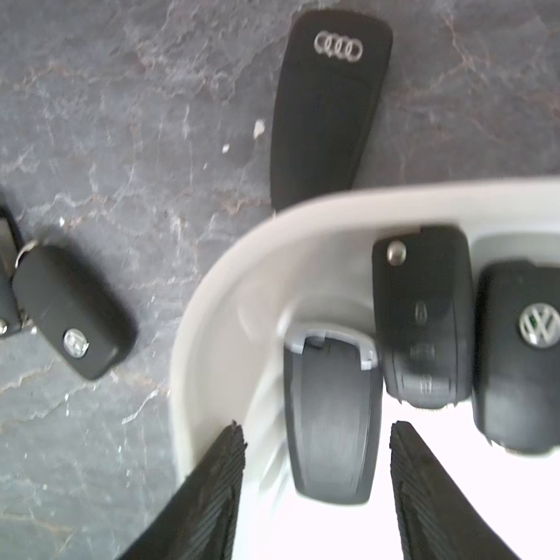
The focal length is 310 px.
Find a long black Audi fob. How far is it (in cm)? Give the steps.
Position in the image: (329, 121)
Edge pixels: (275, 102), (372, 125)
Size in the image = √((372 − 275)² + (125 − 102)²) = 100 px
True size ≈ 3.4 cm
Depth = focal length × true size ÷ size in the image = 310 × 3.4 ÷ 100 = 10.5 cm
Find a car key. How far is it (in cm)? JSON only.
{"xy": [329, 417], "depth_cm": 12.2}
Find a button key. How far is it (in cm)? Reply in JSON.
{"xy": [421, 316], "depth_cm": 10.8}
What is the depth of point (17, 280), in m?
0.15
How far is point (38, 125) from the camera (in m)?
0.15
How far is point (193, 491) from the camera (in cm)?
7.0
